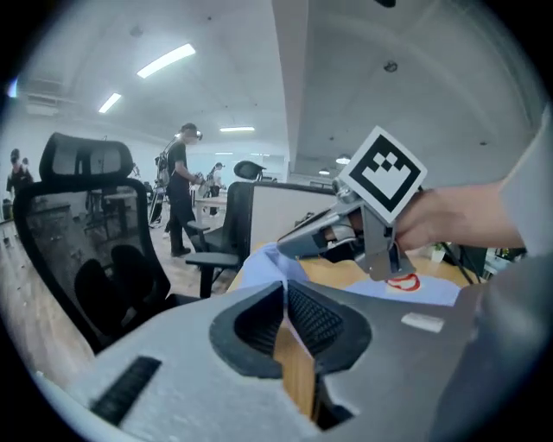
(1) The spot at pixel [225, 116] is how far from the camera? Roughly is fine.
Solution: 12 feet.
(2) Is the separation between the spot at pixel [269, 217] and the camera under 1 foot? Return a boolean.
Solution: False
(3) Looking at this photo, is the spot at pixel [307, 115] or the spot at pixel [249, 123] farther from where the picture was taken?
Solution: The spot at pixel [249, 123].
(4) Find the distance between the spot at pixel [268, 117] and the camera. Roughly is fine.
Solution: 13 feet.
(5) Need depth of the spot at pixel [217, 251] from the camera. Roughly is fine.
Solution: 4 feet.
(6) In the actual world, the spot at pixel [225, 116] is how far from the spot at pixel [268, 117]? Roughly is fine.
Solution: 5 feet.
